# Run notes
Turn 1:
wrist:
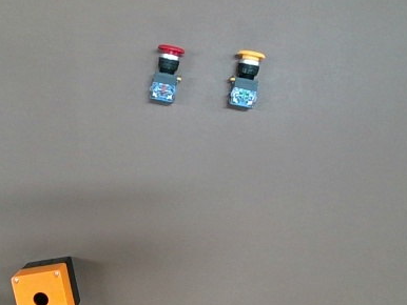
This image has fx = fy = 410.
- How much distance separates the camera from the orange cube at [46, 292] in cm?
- Maybe 54.2 centimetres.
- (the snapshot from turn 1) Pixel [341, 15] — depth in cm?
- Looks like 60.5 centimetres.
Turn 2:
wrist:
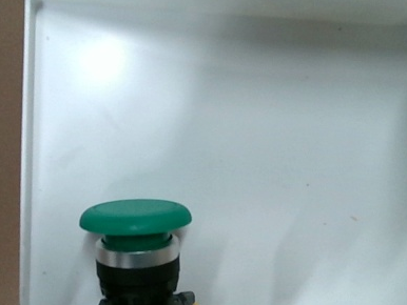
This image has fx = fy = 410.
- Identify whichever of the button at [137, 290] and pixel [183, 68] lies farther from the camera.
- Pixel [183, 68] is the farther one.
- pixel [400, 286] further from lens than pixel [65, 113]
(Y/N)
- Y
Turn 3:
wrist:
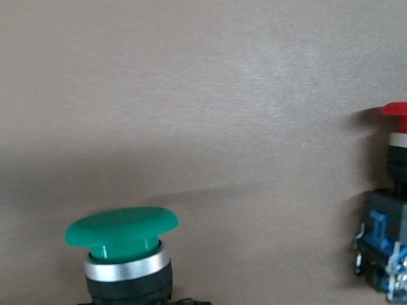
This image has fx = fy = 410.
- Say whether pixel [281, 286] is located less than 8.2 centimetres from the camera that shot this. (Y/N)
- N
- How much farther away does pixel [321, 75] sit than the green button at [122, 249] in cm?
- 5.1 centimetres.
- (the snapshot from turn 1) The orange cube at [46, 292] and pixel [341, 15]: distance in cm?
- Looks like 57.1 centimetres.
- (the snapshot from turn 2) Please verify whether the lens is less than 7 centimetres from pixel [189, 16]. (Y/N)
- N
